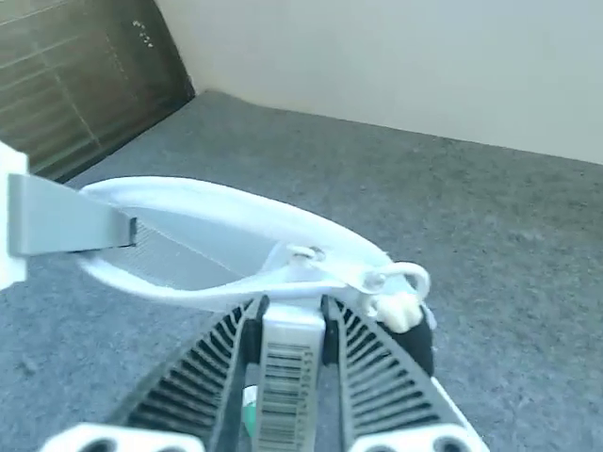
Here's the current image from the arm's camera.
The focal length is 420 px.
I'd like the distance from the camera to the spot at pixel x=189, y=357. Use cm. 10 cm
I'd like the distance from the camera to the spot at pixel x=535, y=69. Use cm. 41 cm
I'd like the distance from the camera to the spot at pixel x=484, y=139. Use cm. 49 cm
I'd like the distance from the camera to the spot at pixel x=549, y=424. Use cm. 26 cm
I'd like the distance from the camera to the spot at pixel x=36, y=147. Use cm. 63 cm
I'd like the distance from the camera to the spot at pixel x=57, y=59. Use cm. 61 cm
